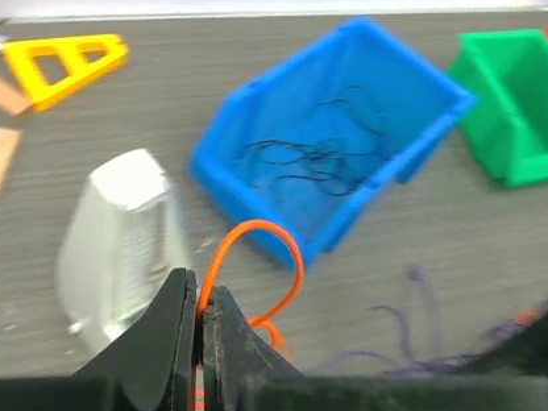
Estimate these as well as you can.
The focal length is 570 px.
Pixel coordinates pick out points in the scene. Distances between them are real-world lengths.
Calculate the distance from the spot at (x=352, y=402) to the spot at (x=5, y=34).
about 71.8 centimetres
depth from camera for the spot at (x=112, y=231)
about 33.7 centimetres
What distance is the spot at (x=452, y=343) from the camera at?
about 55.2 centimetres
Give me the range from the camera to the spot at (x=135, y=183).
about 33.4 centimetres
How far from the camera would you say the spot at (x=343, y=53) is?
about 62.7 centimetres
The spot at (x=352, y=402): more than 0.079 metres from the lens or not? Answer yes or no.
no
